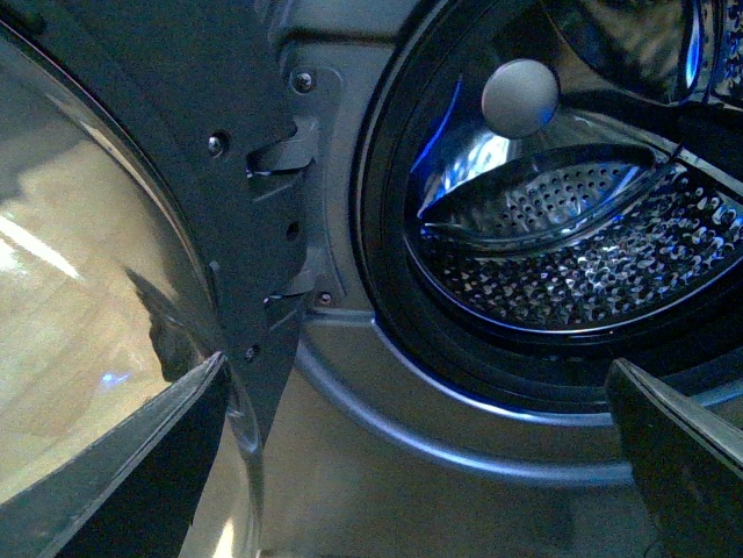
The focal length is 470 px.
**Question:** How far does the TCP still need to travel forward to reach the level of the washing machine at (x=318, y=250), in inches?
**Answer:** 8.5 inches

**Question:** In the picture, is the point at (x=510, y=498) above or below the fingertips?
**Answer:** below

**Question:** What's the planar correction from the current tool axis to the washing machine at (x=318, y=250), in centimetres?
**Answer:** 4.7 centimetres to the left / 7.5 centimetres down

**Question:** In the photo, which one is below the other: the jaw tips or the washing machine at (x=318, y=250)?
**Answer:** the jaw tips

